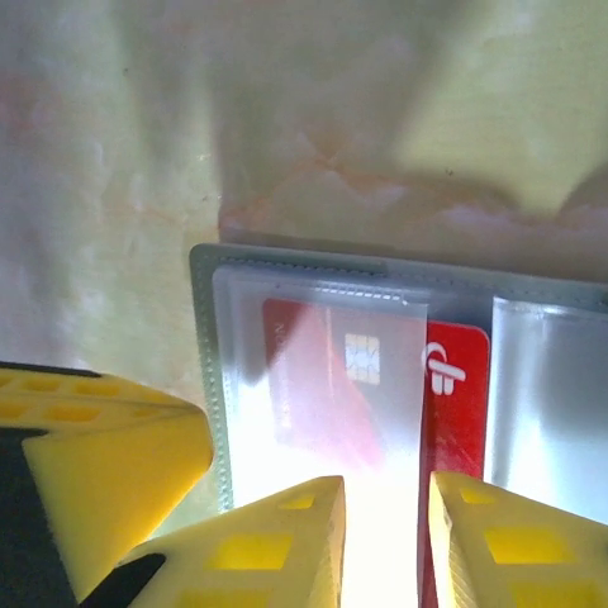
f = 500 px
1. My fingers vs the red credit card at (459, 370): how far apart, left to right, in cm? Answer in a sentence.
The lateral move that lines the hand up with the red credit card at (459, 370) is 1.4 centimetres right.
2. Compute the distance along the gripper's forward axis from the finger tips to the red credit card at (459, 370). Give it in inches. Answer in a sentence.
Measured along the approach axis, the fingertips are short of the red credit card at (459, 370) by 0.5 inches.
